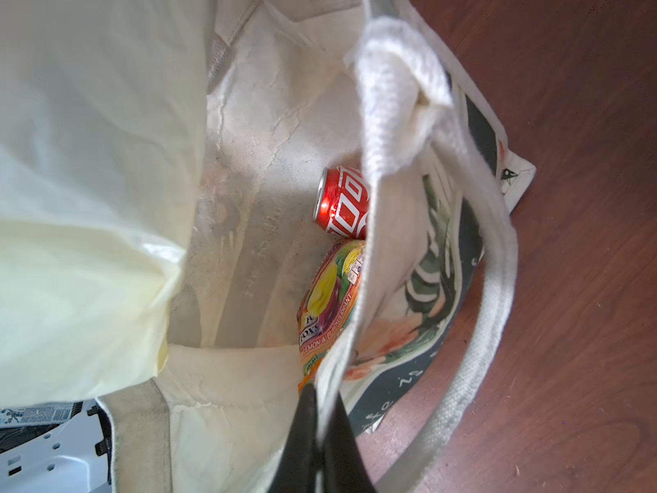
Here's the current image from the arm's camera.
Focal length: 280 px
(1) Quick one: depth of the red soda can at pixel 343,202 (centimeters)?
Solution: 23.1 cm from the camera.
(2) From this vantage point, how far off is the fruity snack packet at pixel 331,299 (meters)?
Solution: I'd say 0.199 m.
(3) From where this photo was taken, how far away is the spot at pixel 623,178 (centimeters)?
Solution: Depth: 23.6 cm.
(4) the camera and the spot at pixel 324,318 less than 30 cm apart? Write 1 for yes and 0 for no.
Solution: 1
